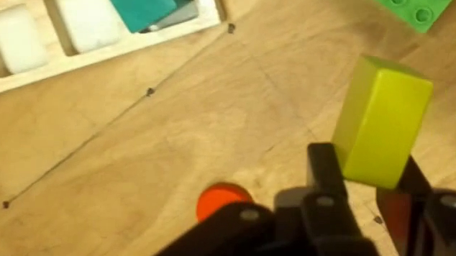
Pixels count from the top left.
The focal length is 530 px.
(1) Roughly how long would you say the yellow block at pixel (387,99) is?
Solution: 1.4 inches
